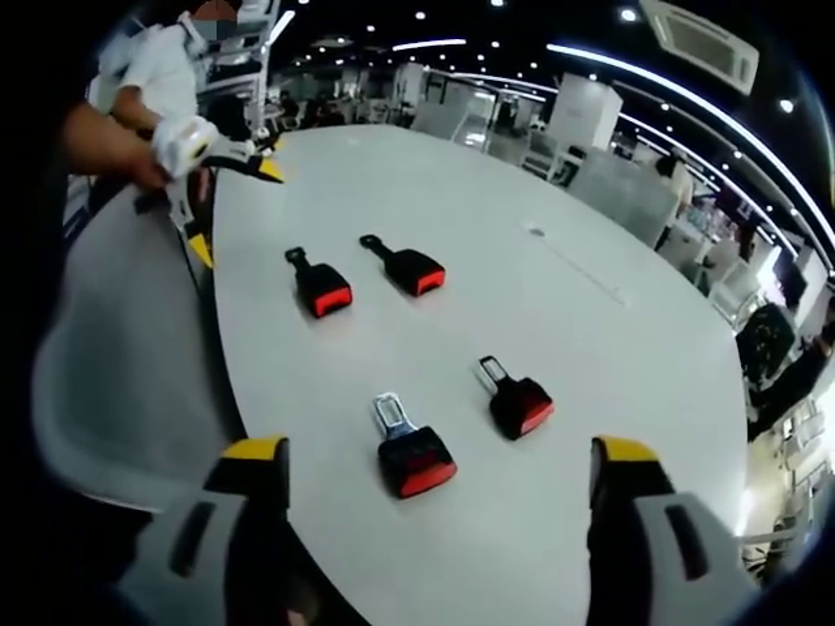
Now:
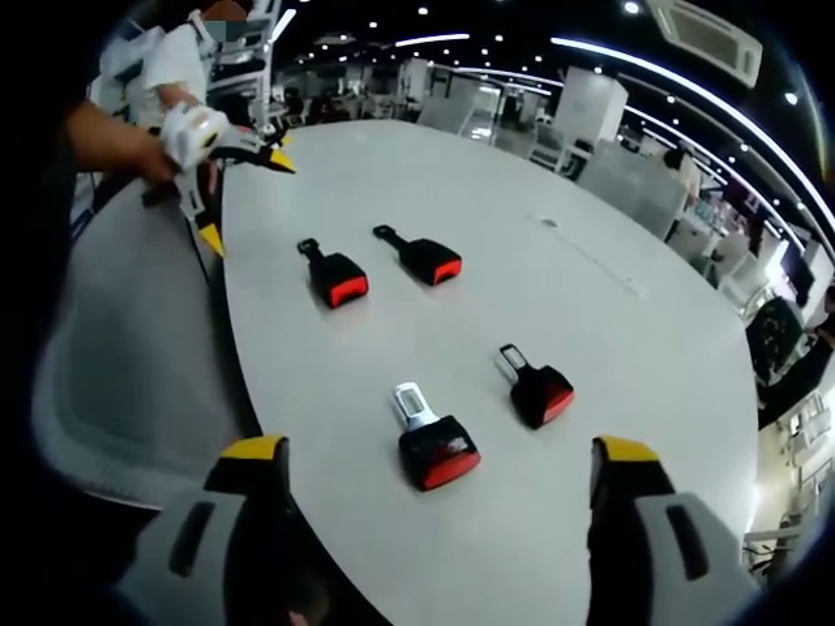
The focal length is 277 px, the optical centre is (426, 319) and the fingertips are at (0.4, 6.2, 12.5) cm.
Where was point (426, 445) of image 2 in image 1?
[404, 454]
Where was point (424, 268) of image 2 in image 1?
[408, 278]
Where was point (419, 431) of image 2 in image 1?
[398, 440]
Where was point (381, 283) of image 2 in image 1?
[366, 293]
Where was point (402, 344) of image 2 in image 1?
[384, 355]
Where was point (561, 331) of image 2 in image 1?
[544, 342]
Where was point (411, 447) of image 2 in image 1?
[390, 456]
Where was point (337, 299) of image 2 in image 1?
[322, 309]
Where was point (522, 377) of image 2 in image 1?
[501, 389]
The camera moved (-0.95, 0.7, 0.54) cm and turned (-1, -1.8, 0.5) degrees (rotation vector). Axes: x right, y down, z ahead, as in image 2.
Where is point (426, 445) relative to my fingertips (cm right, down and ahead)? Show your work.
In image 1: (404, 454)
Lens distortion: too large to triangulate
Depth ≈ 18.2 cm
Right of the camera ≈ 0.0 cm
Down from the camera ≈ 8.9 cm
From the fingertips = (right, down, depth) − fingertips = (0.0, 8.9, 18.2) − (0.4, 6.2, 12.5) = (-0.4, 2.7, 5.7) cm
Between the fingers? no
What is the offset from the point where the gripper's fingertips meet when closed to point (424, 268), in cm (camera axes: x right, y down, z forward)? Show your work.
In image 1: (408, 278)
Lens distortion: small
Without the rotation = (408, 278) rotated by (1, 1.8, -0.5) degrees = (416, 273)
Parallax in x = 416 − 424 = -8 px, too small to triangulate
Depth ≈ 32.6 cm
Right of the camera ≈ -0.2 cm
Down from the camera ≈ -6.2 cm
From the fingertips = (right, down, depth) − fingertips = (-0.2, -6.2, 32.6) − (0.4, 6.2, 12.5) = (-0.6, -12.4, 20.1) cm
Between the fingers? no
